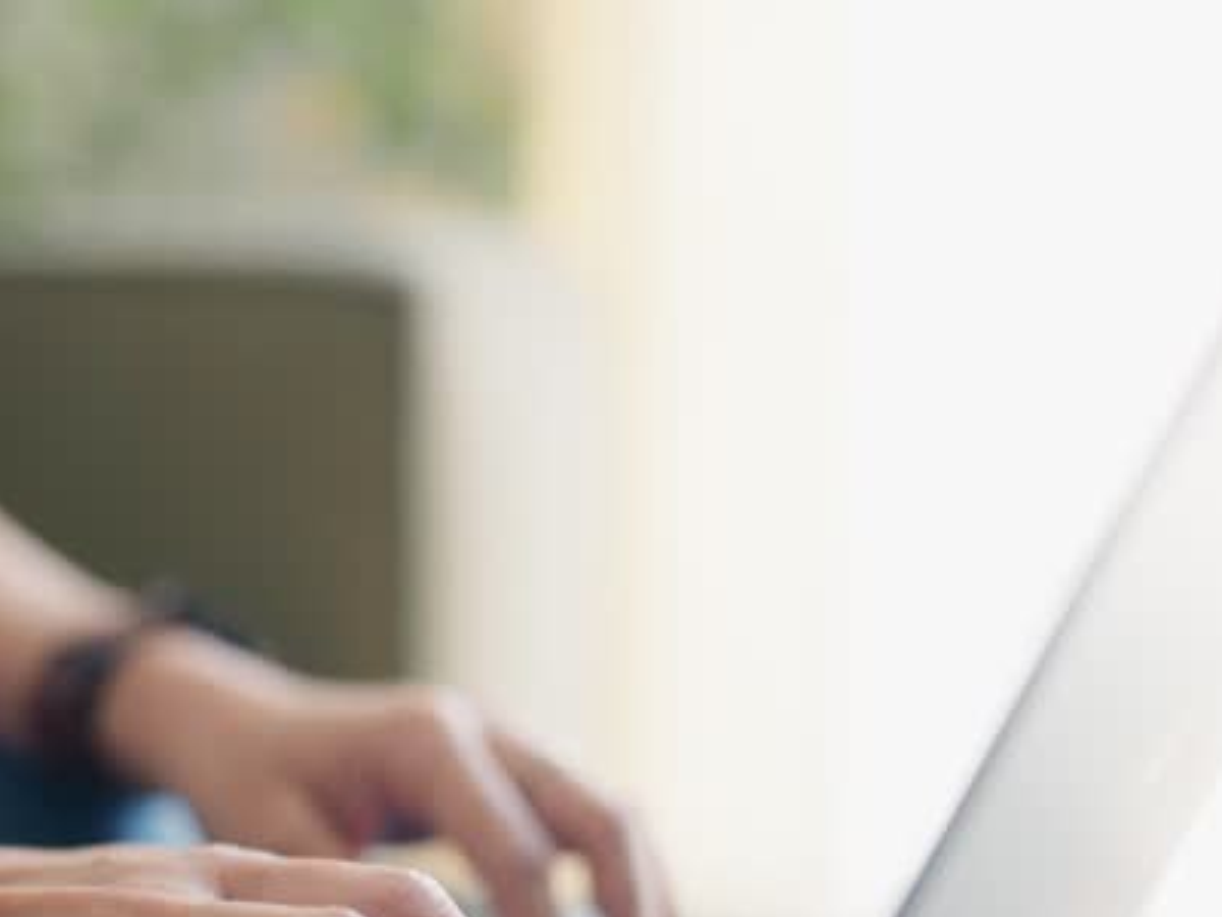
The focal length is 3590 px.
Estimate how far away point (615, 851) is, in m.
0.928
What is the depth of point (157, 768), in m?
1.028
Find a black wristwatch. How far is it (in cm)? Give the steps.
Location: (99, 673)
Edge pixels: (35, 750), (193, 597)
Size in the image = √((193 − 35)² + (750 − 597)²) = 220 px
Physical size ≈ 6.5 cm
Distance = focal length × physical size / size in the image = 3590 × 6.5 / 220 = 106.1 cm
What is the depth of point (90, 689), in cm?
105.7
